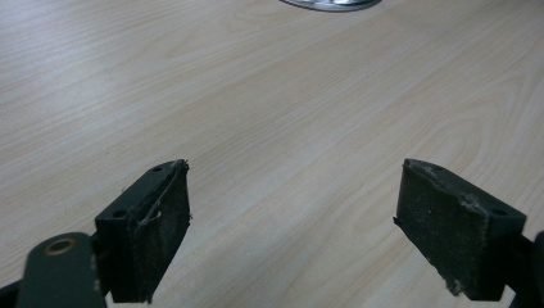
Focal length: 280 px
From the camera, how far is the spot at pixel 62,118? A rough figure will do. By my estimate, the spot at pixel 62,118 is 164 millimeters from the camera.
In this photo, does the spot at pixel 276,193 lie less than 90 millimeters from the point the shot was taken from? No
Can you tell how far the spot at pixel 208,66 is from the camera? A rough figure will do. The camera's distance to the spot at pixel 208,66 comes out to 202 millimeters.
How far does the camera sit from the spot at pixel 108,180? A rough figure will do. The range from the camera to the spot at pixel 108,180 is 143 millimeters.
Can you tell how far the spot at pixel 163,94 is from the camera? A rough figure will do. The picture puts the spot at pixel 163,94 at a depth of 182 millimeters.
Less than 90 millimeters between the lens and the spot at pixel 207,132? No
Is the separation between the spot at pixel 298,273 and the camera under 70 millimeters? No
